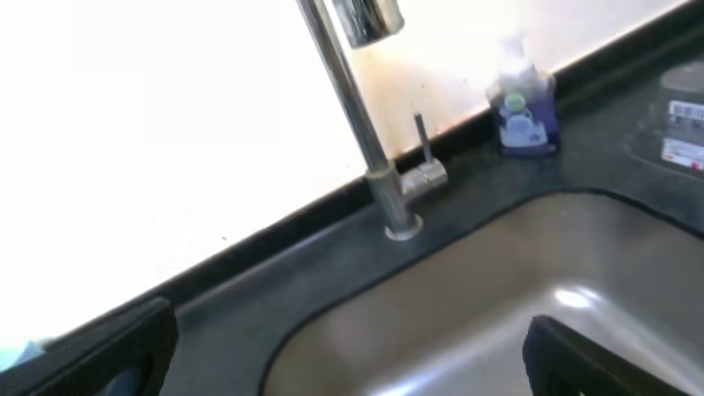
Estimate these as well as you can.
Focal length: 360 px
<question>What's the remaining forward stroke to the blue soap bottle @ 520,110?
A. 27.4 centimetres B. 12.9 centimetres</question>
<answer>A</answer>
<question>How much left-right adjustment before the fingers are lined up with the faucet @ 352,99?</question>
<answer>left by 1.5 centimetres</answer>
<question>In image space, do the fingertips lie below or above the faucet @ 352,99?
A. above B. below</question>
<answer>B</answer>
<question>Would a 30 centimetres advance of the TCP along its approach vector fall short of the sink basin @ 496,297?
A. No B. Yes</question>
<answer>A</answer>
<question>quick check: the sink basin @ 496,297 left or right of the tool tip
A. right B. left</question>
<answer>A</answer>
